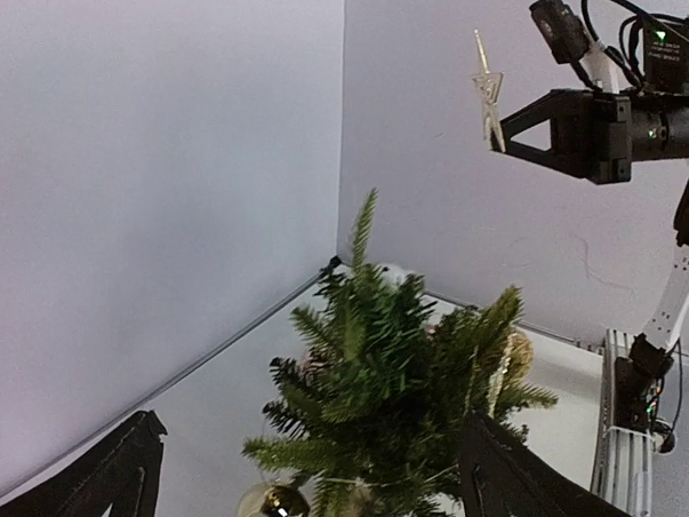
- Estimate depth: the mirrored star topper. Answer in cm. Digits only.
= 25.3
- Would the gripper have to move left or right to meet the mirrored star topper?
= right
